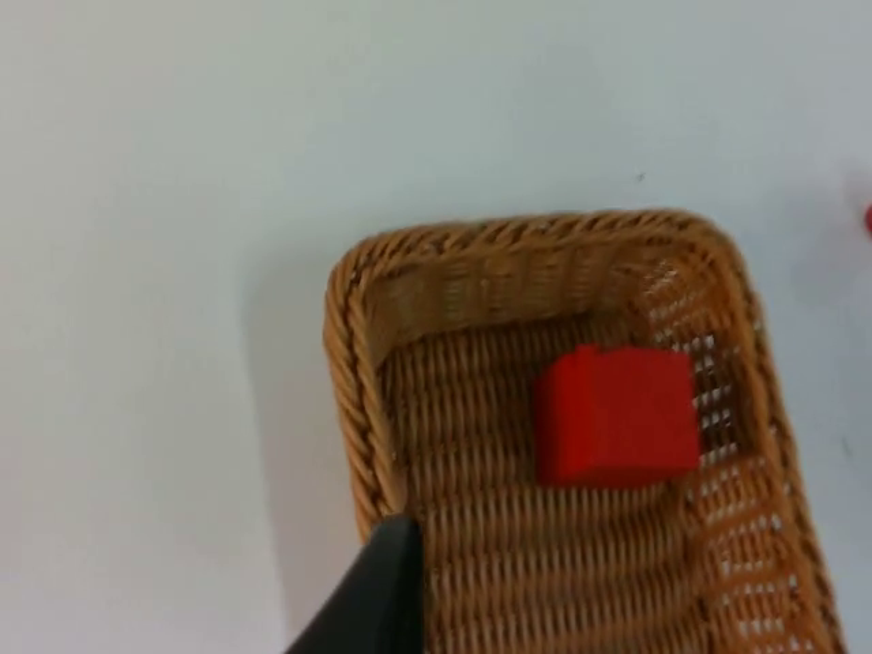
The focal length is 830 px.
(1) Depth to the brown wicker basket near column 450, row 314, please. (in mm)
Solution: 366 millimeters
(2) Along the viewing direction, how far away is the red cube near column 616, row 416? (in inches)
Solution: 13 inches
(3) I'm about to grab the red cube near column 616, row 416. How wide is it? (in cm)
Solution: 7 centimeters
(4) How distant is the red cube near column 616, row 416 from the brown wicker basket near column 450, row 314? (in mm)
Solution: 86 millimeters
